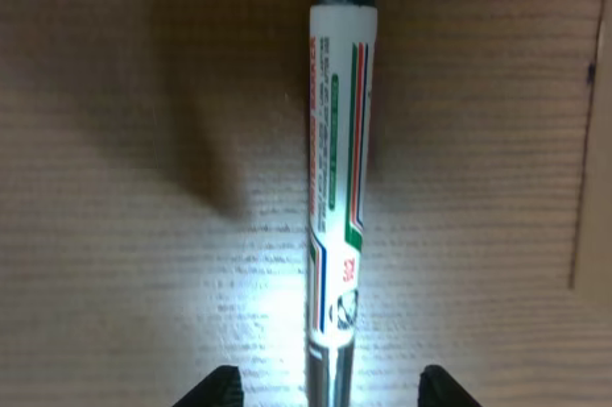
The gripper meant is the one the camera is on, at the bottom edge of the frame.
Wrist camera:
I need to point straight at the whiteboard marker. How much left/right, how much up/down?
A. right 0.5 centimeters / down 7.4 centimeters
B. right 0.5 centimeters / up 7.4 centimeters
Answer:
B. right 0.5 centimeters / up 7.4 centimeters
Tell me how much farther the gripper must advance to line up with the whiteboard marker.
A. 3.5 centimeters
B. 5.1 centimeters
Answer:
A. 3.5 centimeters
